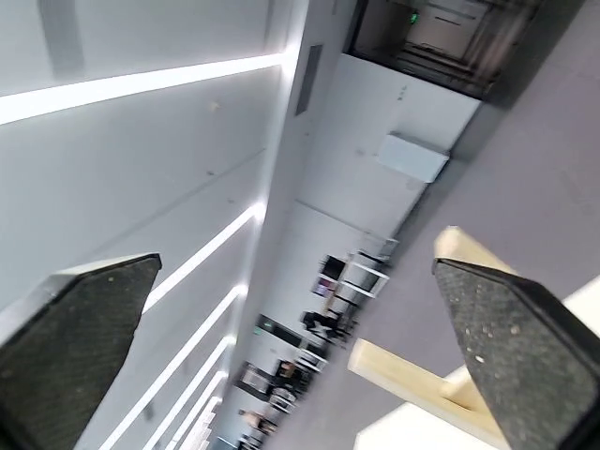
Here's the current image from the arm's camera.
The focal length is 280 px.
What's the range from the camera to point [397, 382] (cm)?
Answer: Around 28.9 centimetres.
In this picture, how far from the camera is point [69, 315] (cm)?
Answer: Close to 5.8 centimetres.
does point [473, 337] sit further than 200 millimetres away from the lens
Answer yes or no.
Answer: no
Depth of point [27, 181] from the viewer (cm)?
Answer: The camera is 154.9 centimetres from point [27, 181].
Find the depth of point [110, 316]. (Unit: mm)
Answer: About 69 millimetres from the camera.
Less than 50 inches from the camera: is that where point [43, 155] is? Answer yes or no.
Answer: no
